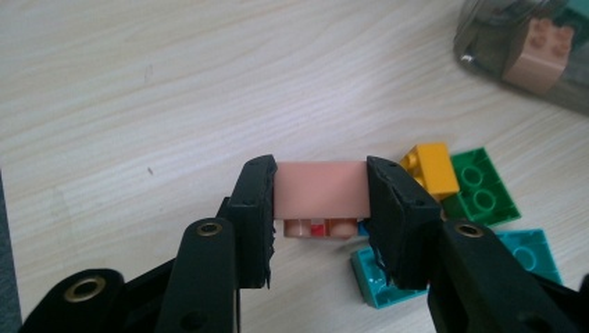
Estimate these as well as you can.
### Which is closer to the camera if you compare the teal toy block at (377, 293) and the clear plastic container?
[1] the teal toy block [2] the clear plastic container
1

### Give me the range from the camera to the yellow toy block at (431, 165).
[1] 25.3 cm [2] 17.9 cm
2

